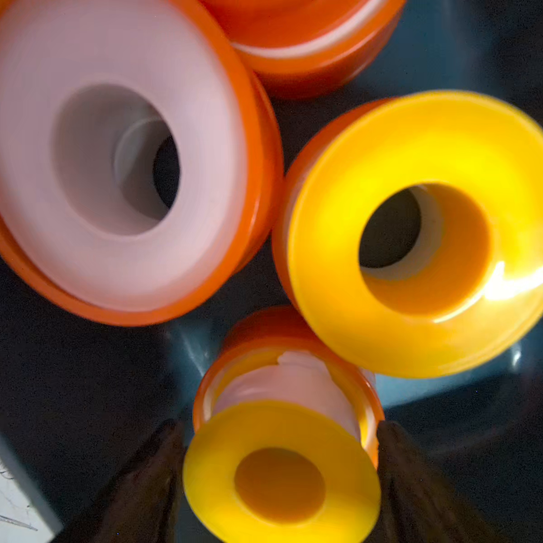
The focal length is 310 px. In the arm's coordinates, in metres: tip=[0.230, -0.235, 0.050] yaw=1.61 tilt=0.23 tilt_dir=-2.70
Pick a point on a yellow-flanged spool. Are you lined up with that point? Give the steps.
Yellow-flanged spool: pixel (281, 475)
Spot straight below the gripper: (283, 438)
Error right in the image ~ 0.000 m
Error up in the image ~ -0.007 m
Image right, in the arm's axes = (cos(yaw), sin(yaw)) = (cos(1.61), sin(1.61)) = (-0.039, 0.999)
Image up, in the arm's axes = (-sin(yaw), cos(yaw)) = (-0.999, -0.039)
Move = error right * image right + error up * image up = 0.000 * (-0.039, 0.999) + (-0.007) * (-0.999, -0.039) = (0.007, 0.000) m
Goal = tip + move = (0.230, -0.235) + (0.007, 0.000) = (0.237, -0.235) m
Distance to move = sqrt(0.007**2 + 0.000**2) = 0.007 m
Lined up (within 0.02 m)? 0.007 < 0.02, so yes
